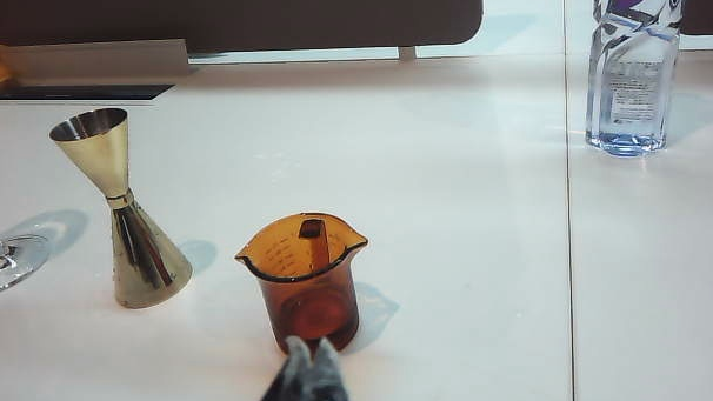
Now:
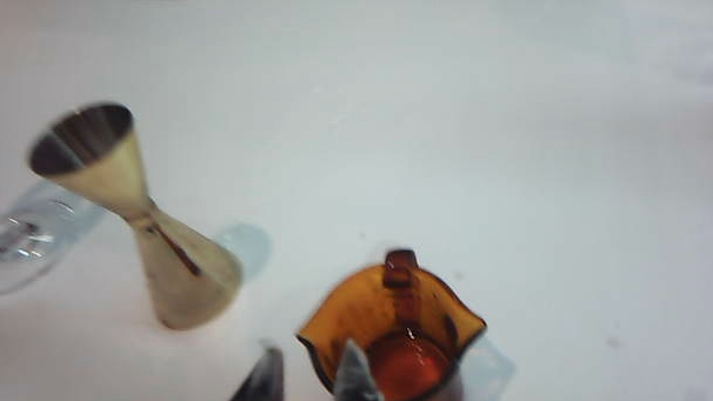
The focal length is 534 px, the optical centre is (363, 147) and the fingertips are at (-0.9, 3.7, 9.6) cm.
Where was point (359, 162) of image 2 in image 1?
[291, 199]
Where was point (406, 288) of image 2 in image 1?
[317, 238]
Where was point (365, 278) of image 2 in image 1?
[287, 224]
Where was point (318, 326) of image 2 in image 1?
[253, 249]
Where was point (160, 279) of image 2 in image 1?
[126, 257]
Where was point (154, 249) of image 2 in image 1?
[126, 228]
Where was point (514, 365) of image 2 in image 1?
[398, 304]
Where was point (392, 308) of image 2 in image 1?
[308, 258]
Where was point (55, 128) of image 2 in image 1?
[71, 118]
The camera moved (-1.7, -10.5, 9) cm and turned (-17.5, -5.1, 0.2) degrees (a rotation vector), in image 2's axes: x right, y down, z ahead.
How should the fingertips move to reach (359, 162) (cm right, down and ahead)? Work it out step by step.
Match in image 1: (291, 199)
Lens distortion: small
With the camera's turn undone = (291, 199) rotated by (17.5, 5.1, -0.2) degrees = (338, 34)
Parallax in y = 34 - 162 = -128 px
Pixels from centre = 34 - 147 = -113 px
Depth = (focal length * move down - pixels from centre * move ahead) / parallax = (534 * (-10.5) - (-113) * 9) / (-128) = (-5607 - (-1017)) / (-128) = -4590 / (-128) = 35.9 cm
Right of the camera = (x - centre x) * depth / focal length = (359 - 363) * 35.9 / 534 = -0.3 cm
Down from the camera = (y - centre y) * depth / focal length = (162 - 147) * 35.9 / 534 = 1.0 cm
Offset = (right, down, depth) - fingertips = (-0.3, 1.0, 35.9) - (-0.9, 3.7, 9.6) = (0.6, -2.7, 26.3) cm
Is that point where the fingertips would close? no
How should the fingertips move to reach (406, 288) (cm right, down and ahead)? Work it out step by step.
Match in image 1: (317, 238)
Lens distortion: small
With the camera's turn undone = (317, 238) rotated by (17.5, 5.1, -0.2) degrees = (365, 74)
Parallax in y = 74 - 288 = -214 px
Pixels from centre = 74 - 147 = -73 px
Depth = (focal length * move down - pixels from centre * move ahead) / parallax = (534 * (-10.5) - (-73) * 9) / (-214) = (-5607 - (-657)) / (-214) = -4950 / (-214) = 23.1 cm
Right of the camera = (x - centre x) * depth / focal length = (406 - 363) * 23.1 / 534 = 1.9 cm
Down from the camera = (y - centre y) * depth / focal length = (288 - 147) * 23.1 / 534 = 6.1 cm
Offset = (right, down, depth) - fingertips = (1.9, 6.1, 23.1) - (-0.9, 3.7, 9.6) = (2.8, 2.4, 13.5) cm
Is that point where the fingertips would close? no
